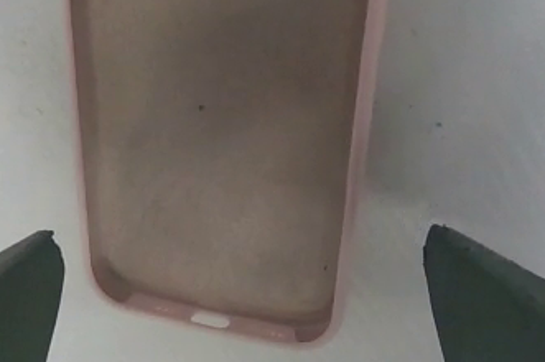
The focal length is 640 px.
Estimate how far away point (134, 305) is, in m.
0.200
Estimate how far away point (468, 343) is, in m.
0.122
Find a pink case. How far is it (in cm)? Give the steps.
Location: (231, 10)
Endpoints: (73, 53), (377, 53)
Size in the image = 377 - 73 = 304 px
True size ~ 7.9 cm
Depth = focal length * true size / size in the image = 640 * 7.9 / 304 = 16.6 cm
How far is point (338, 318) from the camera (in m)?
0.182
